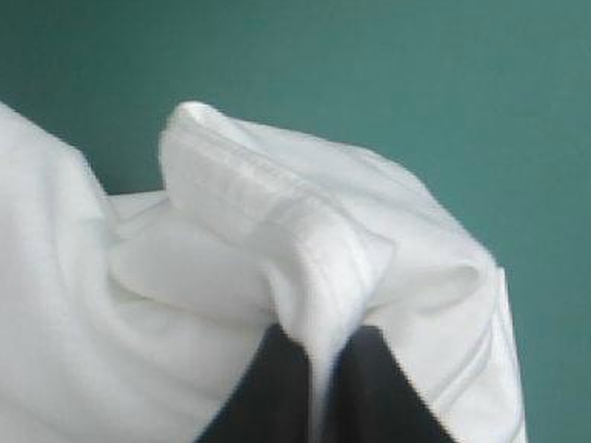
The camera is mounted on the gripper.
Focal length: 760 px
Check which of the surface at (339,439) and the surface at (408,133) is farther from the camera. -> The surface at (408,133)
Depth to the surface at (577,176), please. Report lengths in cm. -> About 22.0 centimetres
What's the distance from my viewpoint to the surface at (511,103) in cm? -> About 22.1 centimetres
So how far away from us is the surface at (214,66) in this picture in cm? -> About 22.1 centimetres
What's the depth to the surface at (568,362) in cm? -> About 21.5 centimetres
What's the straight distance from the surface at (568,362) over to the surface at (577,176) in cm? -> About 5.3 centimetres
Say whether the surface at (333,380) is located less than 30 centimetres from the camera that shot this. -> Yes
